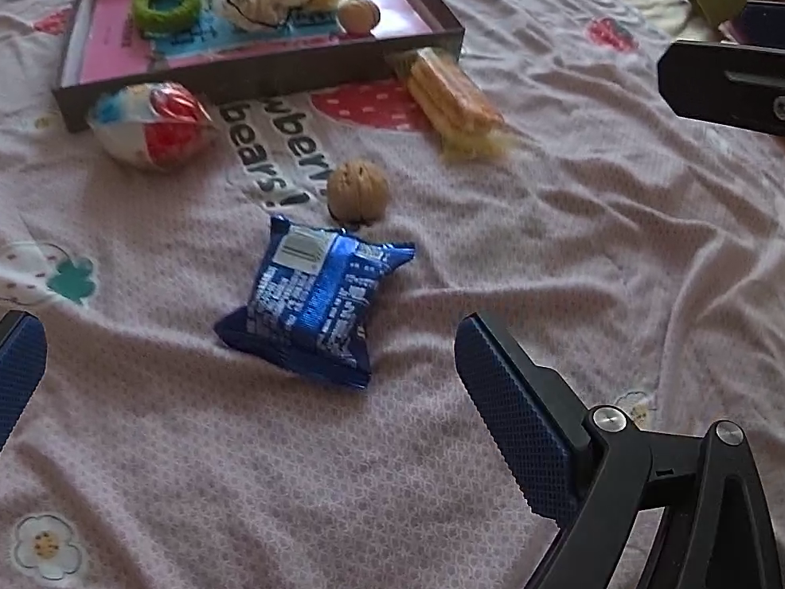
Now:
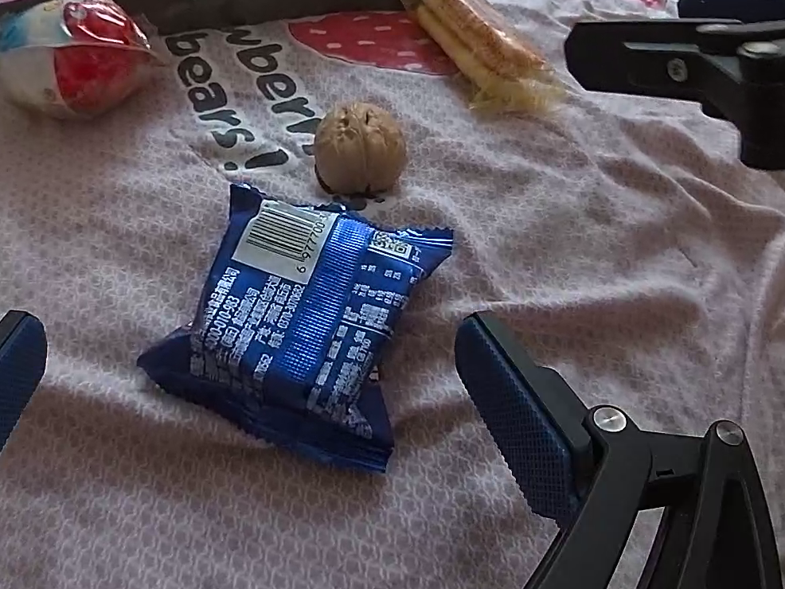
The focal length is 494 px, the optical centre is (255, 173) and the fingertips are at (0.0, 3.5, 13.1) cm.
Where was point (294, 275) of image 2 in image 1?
[309, 270]
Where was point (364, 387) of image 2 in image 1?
[352, 335]
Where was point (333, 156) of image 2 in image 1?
[338, 197]
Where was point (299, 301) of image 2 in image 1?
[312, 285]
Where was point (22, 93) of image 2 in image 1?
[118, 152]
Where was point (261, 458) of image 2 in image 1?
[290, 384]
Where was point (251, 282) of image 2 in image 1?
[283, 274]
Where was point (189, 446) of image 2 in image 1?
[244, 378]
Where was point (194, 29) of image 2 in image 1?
[240, 100]
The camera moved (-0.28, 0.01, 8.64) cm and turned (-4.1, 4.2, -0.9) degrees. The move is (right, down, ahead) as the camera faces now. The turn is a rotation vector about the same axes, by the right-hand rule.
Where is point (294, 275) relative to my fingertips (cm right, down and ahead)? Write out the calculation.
Same point in image 1: (309, 270)
Lens distortion: small
With the camera's turn undone = (309, 270) rotated by (4.1, -4.2, 0.9) degrees = (271, 234)
Disparity in y = 234 - 275 = -41 px
Pixels from centre = 234 - 173 = 61 px
Depth = (focal length * move down - pixels from centre * move ahead) / disparity = (494 * 0.01 - 61 * 8.64) / (-41) = (4.94 - 527.04) / (-41) = -522.1 / (-41) = 12.7 cm
Right of the camera = (x - centre x) * depth / focal length = (294 - 255) * 12.7 / 494 = 1.0 cm
Down from the camera = (y - centre y) * depth / focal length = (275 - 173) * 12.7 / 494 = 2.6 cm
From the fingertips = (right, down, depth) - fingertips = (1.0, 2.6, 12.7) - (0.0, 3.5, 13.1) = (1.0, -0.9, -0.4) cm
Is that point where the fingertips would close? yes
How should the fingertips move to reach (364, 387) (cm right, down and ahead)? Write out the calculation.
Same point in image 1: (352, 335)
Lens distortion: large, but it mostly cancels out here
With the camera's turn undone = (352, 335) rotated by (4.1, -4.2, 0.9) degrees = (311, 296)
Disparity in y = 296 - 387 = -91 px
Pixels from centre = 296 - 173 = 123 px
Depth = (focal length * move down - pixels from centre * move ahead) / disparity = (494 * 0.01 - 123 * 8.64) / (-91) = (4.94 - 1062.72) / (-91) = -1057.78 / (-91) = 11.6 cm
Right of the camera: about 2.8 cm
Down from the camera: about 5.5 cm
From the fingertips = (right, down, depth) - fingertips = (2.8, 5.5, 11.6) - (0.0, 3.5, 13.1) = (2.8, 2.0, -1.5) cm
Is that point where the fingertips would close? maybe
